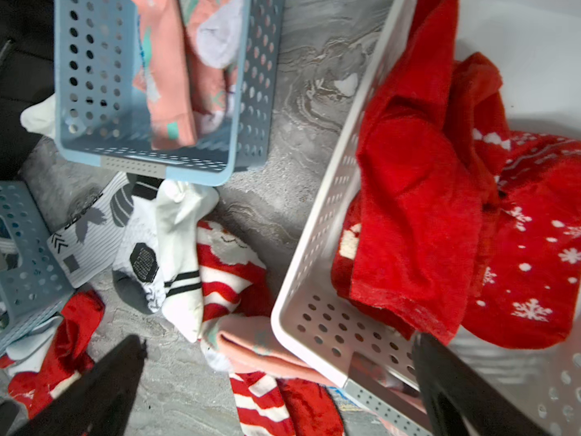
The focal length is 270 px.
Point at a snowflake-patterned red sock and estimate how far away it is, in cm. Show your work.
Location: (559, 174)
Edges: (516, 348), (569, 139)
Size in the image = √((569 − 516)² + (348 − 139)²) = 216 px
Physical size ≈ 15.0 cm
Depth = focal length × physical size ÷ size in the image = 270 × 15.0 ÷ 216 = 18.8 cm
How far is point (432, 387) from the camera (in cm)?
8.5
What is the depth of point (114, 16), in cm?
31.0
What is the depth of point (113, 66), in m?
0.319
